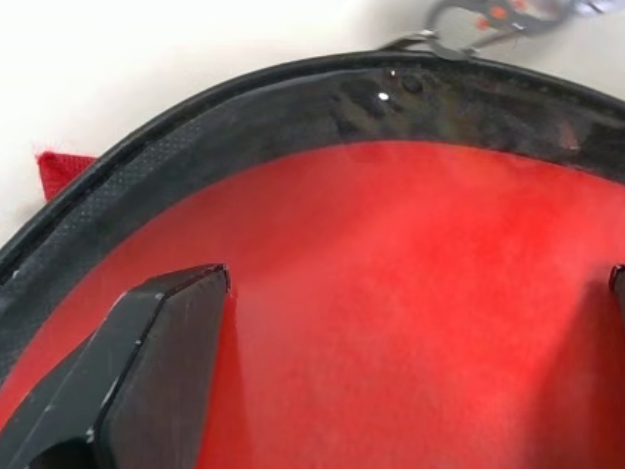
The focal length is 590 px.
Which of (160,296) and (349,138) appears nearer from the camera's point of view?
(160,296)

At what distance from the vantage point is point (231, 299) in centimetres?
10.6

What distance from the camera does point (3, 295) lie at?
102 millimetres

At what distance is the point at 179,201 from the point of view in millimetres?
116

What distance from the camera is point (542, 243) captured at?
0.345 ft

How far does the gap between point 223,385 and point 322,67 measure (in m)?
0.069

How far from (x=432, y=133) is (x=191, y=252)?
0.176ft

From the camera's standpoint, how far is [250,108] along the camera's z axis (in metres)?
0.121

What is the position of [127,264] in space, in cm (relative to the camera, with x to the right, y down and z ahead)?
(-3.3, 0.5, 10.8)

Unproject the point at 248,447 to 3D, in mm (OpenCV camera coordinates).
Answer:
(-10, 34, 93)

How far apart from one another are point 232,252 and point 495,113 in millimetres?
61

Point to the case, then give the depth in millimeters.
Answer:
[404,278], 104 millimeters

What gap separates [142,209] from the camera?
0.373ft

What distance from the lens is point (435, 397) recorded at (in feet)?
0.307

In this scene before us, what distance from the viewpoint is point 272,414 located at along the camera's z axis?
3.75 inches

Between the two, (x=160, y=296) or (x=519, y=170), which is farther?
(x=519, y=170)

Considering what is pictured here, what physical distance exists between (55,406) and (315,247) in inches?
2.18
